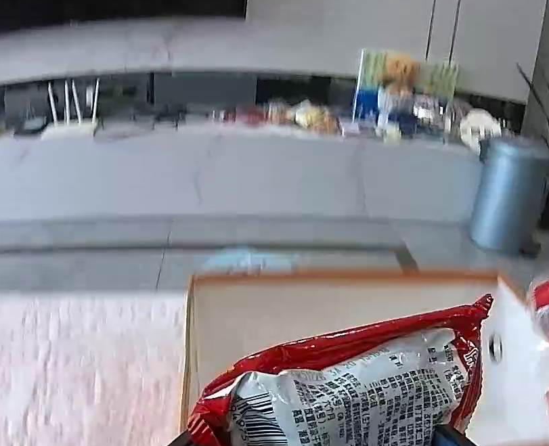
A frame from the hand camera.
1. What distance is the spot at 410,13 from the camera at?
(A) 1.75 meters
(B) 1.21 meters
(A)
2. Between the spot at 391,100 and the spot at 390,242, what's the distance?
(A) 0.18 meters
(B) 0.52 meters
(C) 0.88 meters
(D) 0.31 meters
(B)
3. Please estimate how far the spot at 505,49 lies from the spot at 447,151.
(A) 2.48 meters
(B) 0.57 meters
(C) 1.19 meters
(B)
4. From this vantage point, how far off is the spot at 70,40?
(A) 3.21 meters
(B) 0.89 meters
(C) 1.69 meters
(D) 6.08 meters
(C)
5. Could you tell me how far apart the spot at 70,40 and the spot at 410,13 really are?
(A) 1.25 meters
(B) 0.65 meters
(A)
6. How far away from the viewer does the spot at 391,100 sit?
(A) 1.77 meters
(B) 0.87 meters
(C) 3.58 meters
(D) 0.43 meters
(A)
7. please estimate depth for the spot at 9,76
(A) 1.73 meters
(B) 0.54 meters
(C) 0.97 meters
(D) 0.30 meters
(A)
